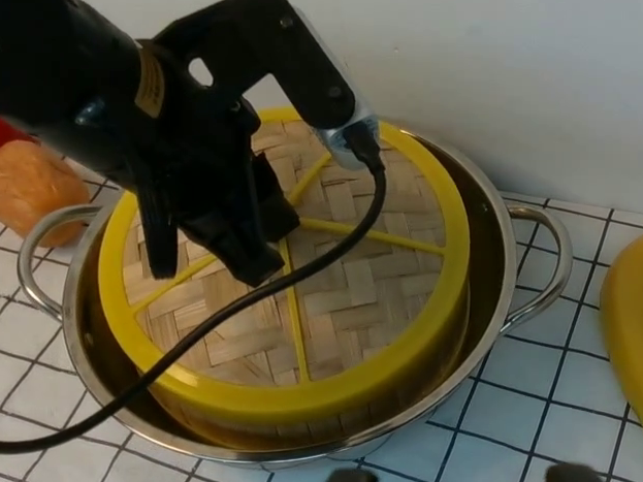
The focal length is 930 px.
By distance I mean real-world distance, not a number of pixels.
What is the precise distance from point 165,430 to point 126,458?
89 mm

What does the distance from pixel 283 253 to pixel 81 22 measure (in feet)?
0.728

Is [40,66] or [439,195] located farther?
[439,195]

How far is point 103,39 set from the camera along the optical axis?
0.363m

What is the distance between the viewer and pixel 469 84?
64.3 cm

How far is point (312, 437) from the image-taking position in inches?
20.25

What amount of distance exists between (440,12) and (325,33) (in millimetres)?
89

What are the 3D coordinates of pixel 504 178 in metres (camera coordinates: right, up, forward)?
(0.137, 0.048, 0.695)

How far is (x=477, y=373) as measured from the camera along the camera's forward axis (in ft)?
1.948

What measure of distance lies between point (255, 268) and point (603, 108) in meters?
0.278

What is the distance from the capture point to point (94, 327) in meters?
0.583

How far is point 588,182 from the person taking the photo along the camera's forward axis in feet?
2.186

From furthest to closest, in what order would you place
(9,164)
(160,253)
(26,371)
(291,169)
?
(9,164)
(26,371)
(291,169)
(160,253)

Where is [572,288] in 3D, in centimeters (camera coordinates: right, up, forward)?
(17.1, -3.2, 62.5)

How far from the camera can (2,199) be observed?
0.698 metres

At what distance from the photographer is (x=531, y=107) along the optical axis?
2.090 ft

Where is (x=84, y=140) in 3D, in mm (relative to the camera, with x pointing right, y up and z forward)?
(-90, 38, 376)

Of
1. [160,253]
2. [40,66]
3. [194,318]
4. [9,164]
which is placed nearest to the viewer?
[40,66]

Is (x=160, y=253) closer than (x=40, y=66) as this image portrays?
No

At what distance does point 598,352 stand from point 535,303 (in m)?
0.084

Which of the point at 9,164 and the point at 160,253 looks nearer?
the point at 160,253

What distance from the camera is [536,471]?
542 mm

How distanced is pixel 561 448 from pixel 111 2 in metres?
0.452
